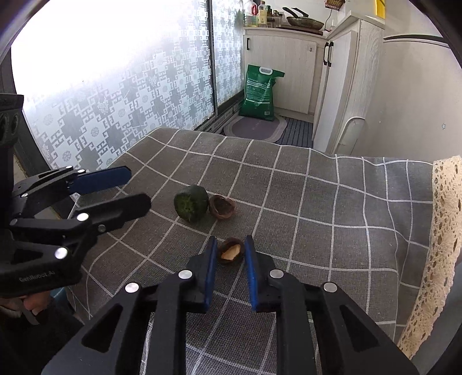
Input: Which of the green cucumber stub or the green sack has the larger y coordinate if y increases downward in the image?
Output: the green cucumber stub
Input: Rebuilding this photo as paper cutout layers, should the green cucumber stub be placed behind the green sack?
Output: no
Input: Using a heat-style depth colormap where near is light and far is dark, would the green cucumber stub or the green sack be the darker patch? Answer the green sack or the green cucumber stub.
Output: the green sack
